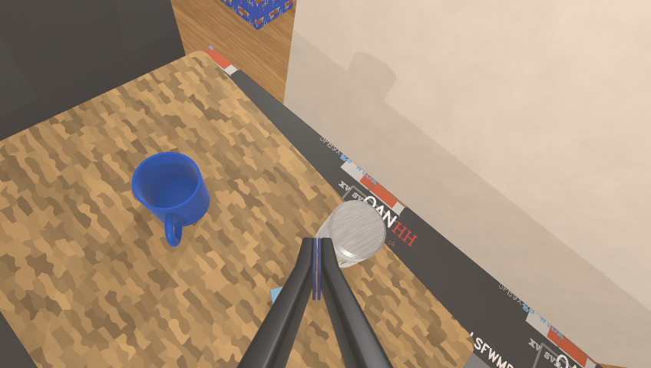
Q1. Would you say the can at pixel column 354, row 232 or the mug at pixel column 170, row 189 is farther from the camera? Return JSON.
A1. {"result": "mug"}

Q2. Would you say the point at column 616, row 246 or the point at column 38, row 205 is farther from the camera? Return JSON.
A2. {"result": "point at column 616, row 246"}

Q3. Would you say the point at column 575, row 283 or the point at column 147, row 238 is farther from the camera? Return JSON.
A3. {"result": "point at column 575, row 283"}

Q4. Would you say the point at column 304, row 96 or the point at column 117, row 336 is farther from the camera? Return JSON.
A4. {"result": "point at column 304, row 96"}

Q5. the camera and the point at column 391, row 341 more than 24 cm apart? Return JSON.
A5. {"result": true}

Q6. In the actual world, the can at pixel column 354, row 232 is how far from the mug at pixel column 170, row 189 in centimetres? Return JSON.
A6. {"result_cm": 27.8}

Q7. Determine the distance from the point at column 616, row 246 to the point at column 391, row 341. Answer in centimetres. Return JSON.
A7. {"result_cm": 54.8}

